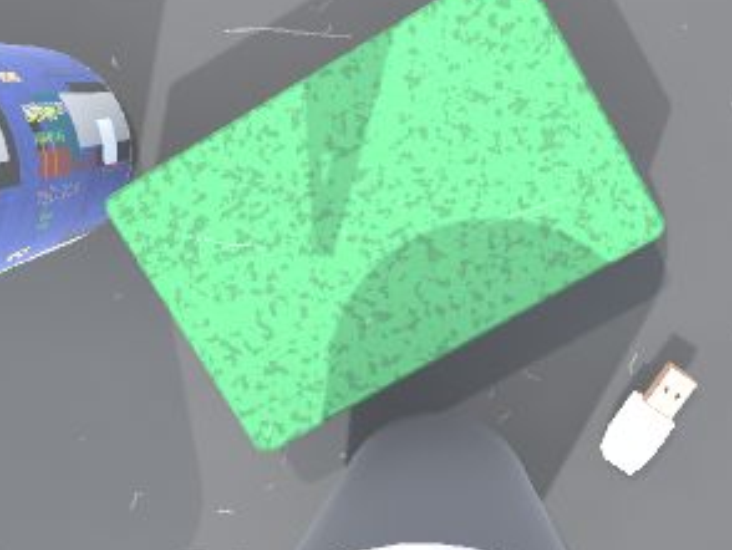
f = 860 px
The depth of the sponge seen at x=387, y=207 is 198 millimetres.
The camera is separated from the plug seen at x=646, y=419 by 226 millimetres.
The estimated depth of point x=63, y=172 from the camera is 191 millimetres.
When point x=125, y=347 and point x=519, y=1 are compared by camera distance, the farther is point x=125, y=347.
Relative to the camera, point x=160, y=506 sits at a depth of 256 millimetres.
